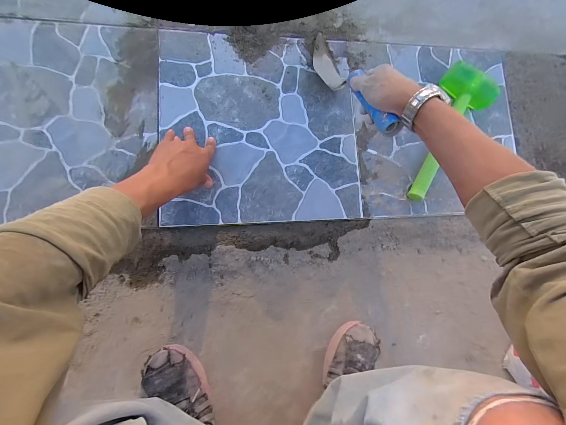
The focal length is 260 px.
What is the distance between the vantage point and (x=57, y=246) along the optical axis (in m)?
0.217

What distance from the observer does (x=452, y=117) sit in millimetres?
319

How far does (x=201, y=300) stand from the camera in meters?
0.500

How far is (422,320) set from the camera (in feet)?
1.833

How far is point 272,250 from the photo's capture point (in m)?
0.522

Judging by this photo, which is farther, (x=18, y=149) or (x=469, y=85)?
(x=469, y=85)

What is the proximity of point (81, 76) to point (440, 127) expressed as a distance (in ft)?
2.060

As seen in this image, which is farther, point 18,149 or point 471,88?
point 471,88

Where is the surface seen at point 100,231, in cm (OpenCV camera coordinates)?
(-18.1, 1.9, 25.5)

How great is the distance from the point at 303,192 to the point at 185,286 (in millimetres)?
296

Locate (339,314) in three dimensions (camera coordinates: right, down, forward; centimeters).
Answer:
(11.7, 21.3, 53.5)

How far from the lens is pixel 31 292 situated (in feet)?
0.625

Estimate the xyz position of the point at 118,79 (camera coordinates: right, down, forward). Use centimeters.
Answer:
(-32.0, -26.0, 50.1)

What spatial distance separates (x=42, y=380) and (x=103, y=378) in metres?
0.408

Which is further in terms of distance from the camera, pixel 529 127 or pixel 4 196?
pixel 529 127

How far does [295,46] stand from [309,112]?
154mm

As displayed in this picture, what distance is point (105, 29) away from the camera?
0.507 metres

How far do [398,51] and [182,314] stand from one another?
73.7cm

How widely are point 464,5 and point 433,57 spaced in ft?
0.595

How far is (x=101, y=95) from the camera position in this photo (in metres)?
0.492

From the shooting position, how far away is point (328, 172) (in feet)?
1.764

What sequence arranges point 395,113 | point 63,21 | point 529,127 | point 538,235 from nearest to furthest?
1. point 538,235
2. point 395,113
3. point 63,21
4. point 529,127

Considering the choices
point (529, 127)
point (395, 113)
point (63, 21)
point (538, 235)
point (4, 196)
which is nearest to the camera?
point (538, 235)
